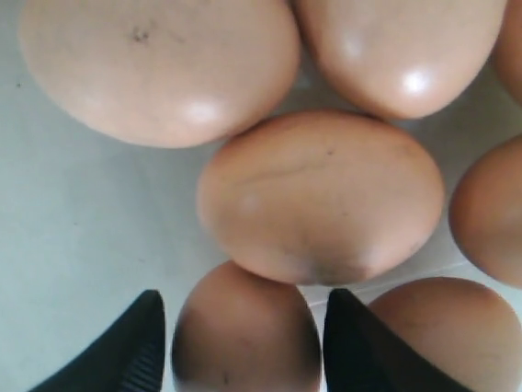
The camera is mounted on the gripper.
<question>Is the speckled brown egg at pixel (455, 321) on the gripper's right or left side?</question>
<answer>Right, I think.</answer>
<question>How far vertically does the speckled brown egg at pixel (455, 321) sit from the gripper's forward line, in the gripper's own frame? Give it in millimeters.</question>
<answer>Offset is 7 mm up.</answer>
